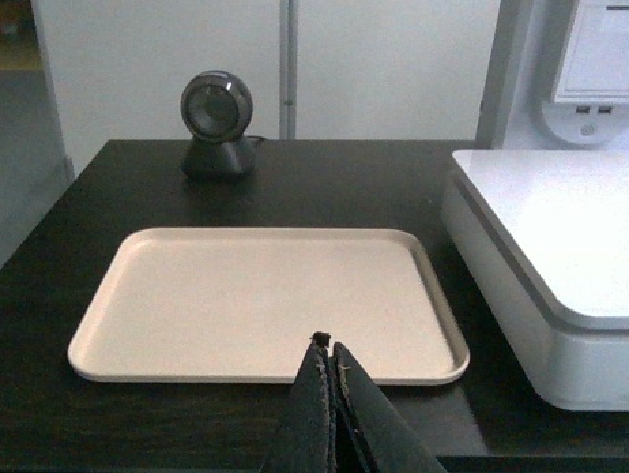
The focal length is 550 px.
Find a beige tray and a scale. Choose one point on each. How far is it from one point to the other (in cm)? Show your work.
Beige tray: at (195, 303), depth ≈ 48.5 cm
Scale: at (591, 49), depth ≈ 54.9 cm
Offset across the image ≈ 46.2 cm
Depth offset = 54.9 - 48.5 = 6.4 cm
Straight-line distance = sqrt(offset across the image^2 + depth offset^2) = sqrt(46.2^2 + 6.4^2) = 46.6 cm
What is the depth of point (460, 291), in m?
0.50
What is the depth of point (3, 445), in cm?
35.9
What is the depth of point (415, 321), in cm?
45.8
